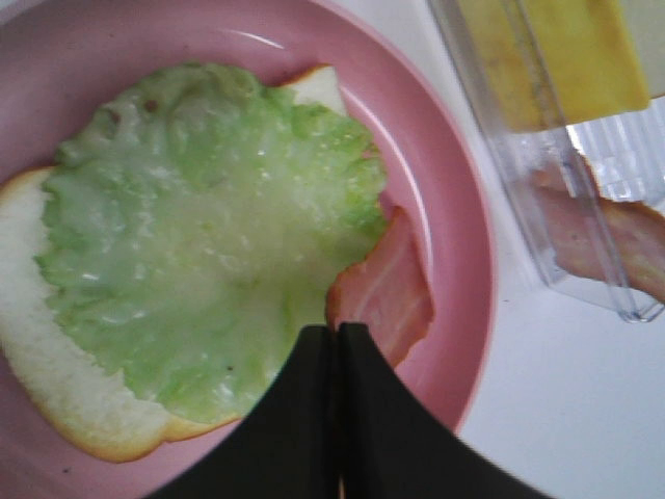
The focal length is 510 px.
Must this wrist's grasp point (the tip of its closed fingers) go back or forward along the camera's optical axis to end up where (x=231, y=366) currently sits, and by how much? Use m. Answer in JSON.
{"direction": "forward", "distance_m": 0.050}

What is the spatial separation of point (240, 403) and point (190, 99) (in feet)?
0.33

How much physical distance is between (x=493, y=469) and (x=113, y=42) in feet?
0.54

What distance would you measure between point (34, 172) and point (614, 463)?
322 millimetres

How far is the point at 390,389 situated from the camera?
3.45 inches

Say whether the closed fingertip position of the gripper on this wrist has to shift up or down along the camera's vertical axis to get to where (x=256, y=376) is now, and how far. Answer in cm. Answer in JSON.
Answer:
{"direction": "down", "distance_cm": 1.9}

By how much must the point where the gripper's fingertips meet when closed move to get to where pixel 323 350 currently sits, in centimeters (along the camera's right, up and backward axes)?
(-0.1, 0.7, 1.9)

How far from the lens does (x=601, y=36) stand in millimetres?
174

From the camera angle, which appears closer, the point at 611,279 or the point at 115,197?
the point at 115,197

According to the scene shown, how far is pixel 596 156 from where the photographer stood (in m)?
0.28

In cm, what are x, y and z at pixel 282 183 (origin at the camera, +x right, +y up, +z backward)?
(-1.7, 1.5, -17.8)

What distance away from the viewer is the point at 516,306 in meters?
0.26

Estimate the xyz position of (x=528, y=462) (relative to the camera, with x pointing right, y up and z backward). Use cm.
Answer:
(10.2, -12.1, -26.6)

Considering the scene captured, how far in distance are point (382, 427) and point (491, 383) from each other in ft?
0.65

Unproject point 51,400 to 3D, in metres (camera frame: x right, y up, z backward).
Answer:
(-0.082, -0.051, -0.153)

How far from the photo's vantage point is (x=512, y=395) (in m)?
0.26

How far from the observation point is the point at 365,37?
0.19 meters

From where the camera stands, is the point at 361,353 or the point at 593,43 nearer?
the point at 361,353

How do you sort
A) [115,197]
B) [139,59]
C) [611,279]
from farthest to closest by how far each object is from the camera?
[611,279], [139,59], [115,197]

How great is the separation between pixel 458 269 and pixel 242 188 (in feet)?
0.34

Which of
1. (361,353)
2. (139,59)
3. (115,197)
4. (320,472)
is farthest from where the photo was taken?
(139,59)

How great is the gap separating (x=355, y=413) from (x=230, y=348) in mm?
97

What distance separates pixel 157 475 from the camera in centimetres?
18.3

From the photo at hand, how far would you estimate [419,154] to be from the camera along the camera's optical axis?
21.5 centimetres

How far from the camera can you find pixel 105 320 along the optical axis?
154 mm

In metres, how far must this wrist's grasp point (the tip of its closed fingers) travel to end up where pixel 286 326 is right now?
0.06
